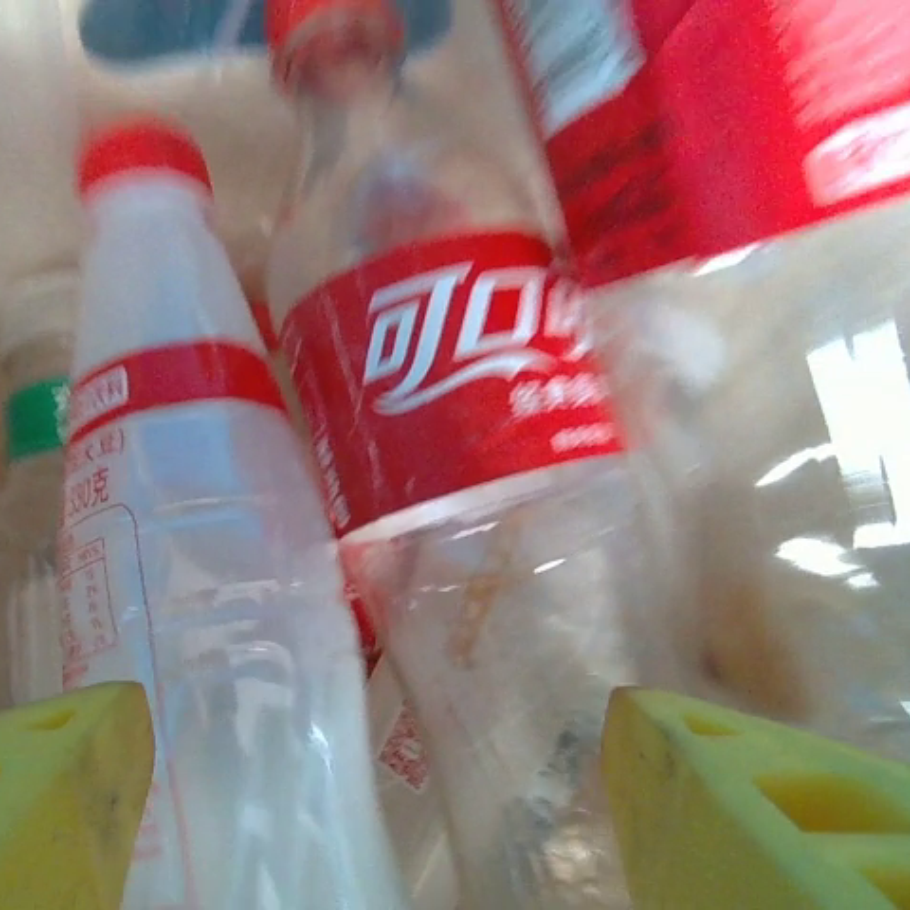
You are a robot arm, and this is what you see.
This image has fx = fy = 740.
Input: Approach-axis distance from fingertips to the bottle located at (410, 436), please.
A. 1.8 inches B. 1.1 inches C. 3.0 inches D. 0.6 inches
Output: A
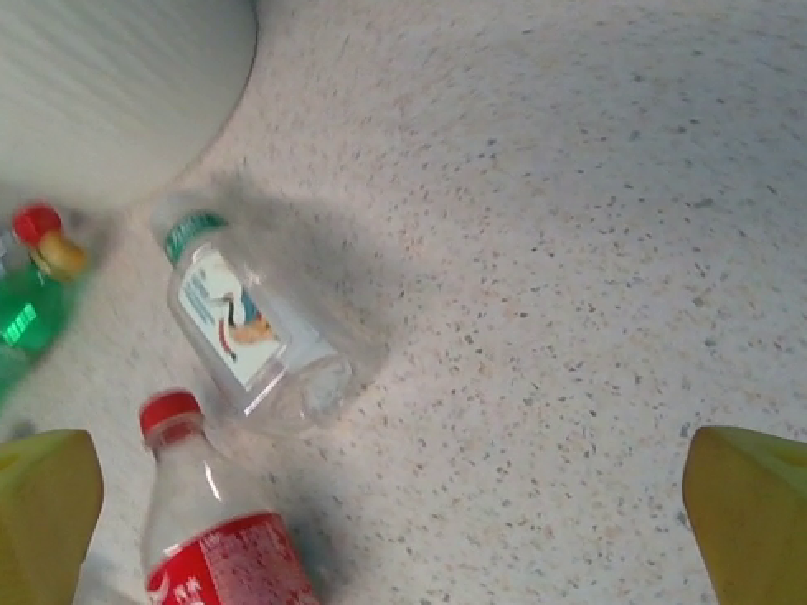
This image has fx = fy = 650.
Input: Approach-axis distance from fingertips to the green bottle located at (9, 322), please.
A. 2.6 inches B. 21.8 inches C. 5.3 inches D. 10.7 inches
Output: D
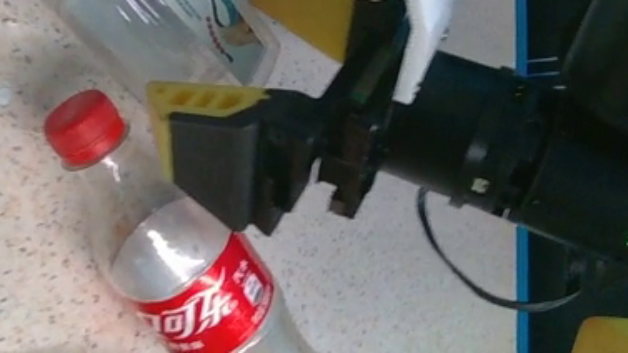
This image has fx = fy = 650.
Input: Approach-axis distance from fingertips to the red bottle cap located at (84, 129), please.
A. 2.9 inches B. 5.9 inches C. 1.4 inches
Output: B
